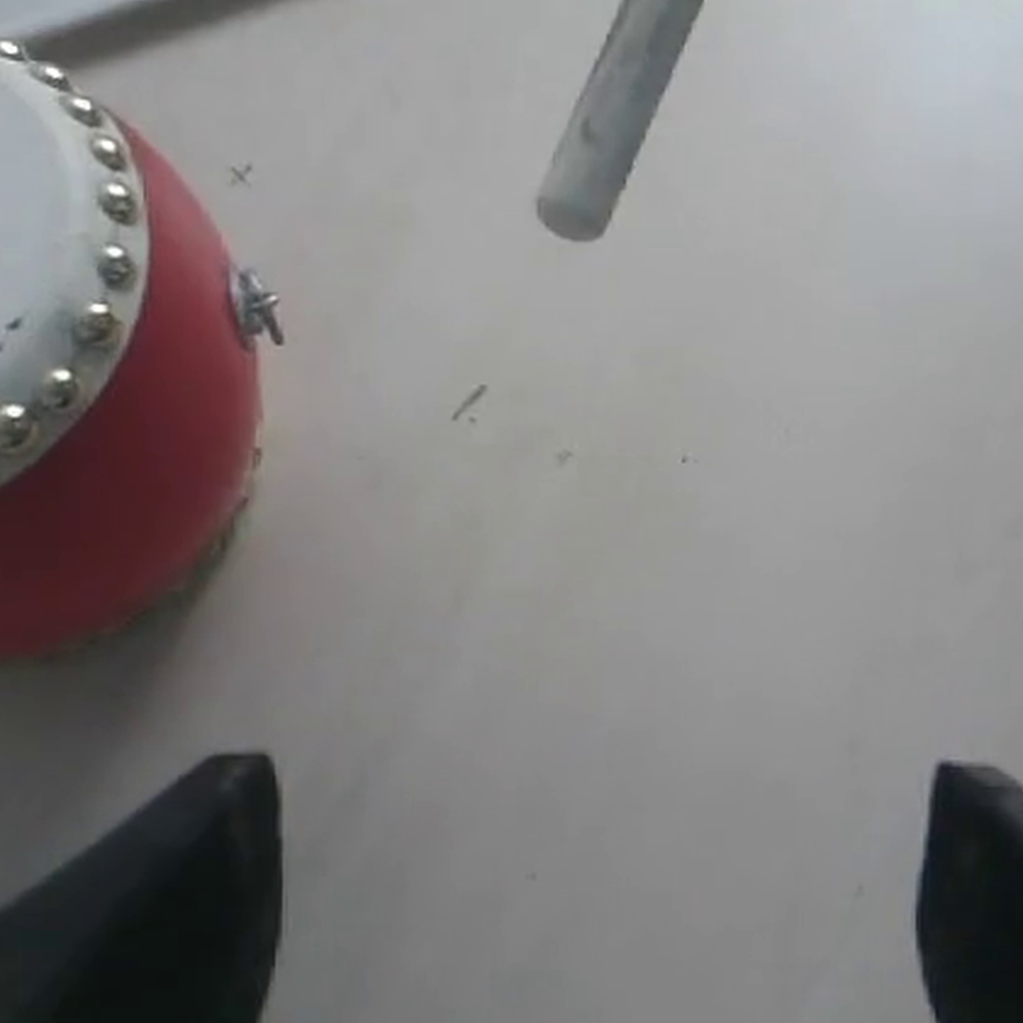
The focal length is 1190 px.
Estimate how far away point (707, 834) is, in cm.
29.8
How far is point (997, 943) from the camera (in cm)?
10.0
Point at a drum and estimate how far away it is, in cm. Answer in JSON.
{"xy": [47, 322], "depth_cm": 23.0}
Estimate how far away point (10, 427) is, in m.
0.23
